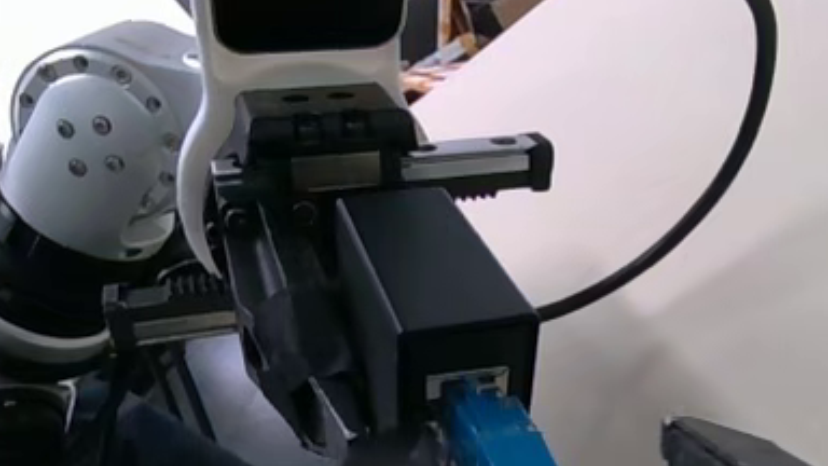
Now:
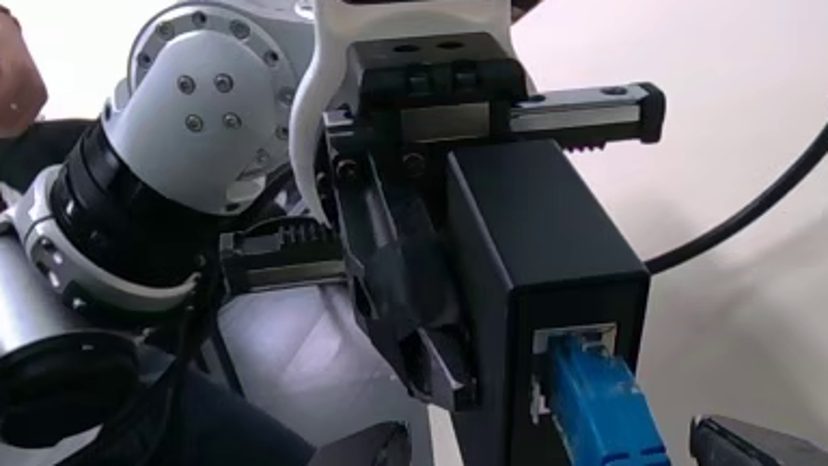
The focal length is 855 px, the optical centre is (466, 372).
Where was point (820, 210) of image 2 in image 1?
[728, 263]
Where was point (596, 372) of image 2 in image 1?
moved
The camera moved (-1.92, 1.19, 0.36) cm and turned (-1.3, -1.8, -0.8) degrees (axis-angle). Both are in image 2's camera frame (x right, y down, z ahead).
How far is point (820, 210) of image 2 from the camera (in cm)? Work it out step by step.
Match in image 1: (728, 263)
Lens distortion: small
Corrected for the turn = (728, 263) rotated by (1.3, 1.8, 0.8) degrees = (760, 246)
Shift in x = 760 − 820 = -60 px
Pixels from centre = 760 − 466 = 294 px
Depth = (focal length × move right − pixels from centre × move ahead) / shift = (855 × (-1.92) − 294 × 0.36) / (-60) = (-1641.6 − 105.84) / (-60) = -1747.44 / (-60) = 29.1 cm
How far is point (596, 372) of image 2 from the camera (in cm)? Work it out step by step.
Match in image 1: it moved, so can't triangulate
Depth by eye ≈ 11.7 cm
